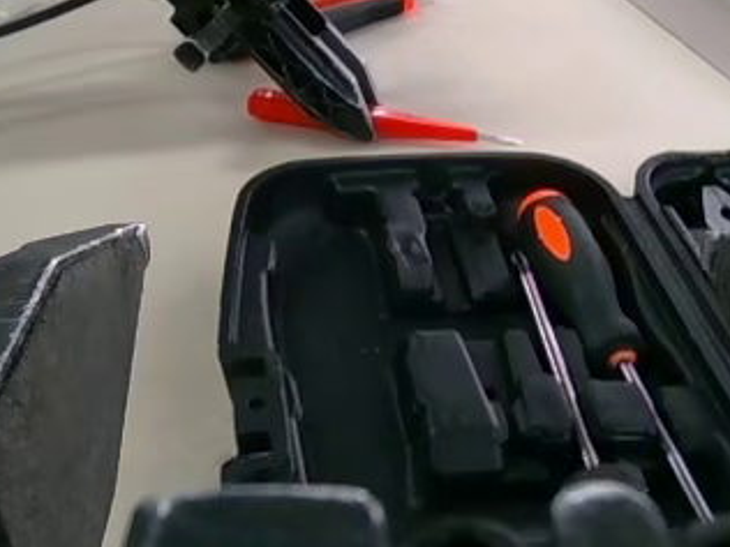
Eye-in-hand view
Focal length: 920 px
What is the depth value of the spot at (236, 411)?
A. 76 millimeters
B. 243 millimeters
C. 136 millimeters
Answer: B.
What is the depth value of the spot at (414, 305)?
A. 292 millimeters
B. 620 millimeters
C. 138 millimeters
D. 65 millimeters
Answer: A.
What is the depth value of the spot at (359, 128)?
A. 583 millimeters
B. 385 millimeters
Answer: B.
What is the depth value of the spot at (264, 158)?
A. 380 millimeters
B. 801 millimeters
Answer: A.
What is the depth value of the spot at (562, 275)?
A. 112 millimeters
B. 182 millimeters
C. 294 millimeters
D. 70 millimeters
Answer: C.
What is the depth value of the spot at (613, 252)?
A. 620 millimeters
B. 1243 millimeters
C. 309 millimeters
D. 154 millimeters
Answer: C.
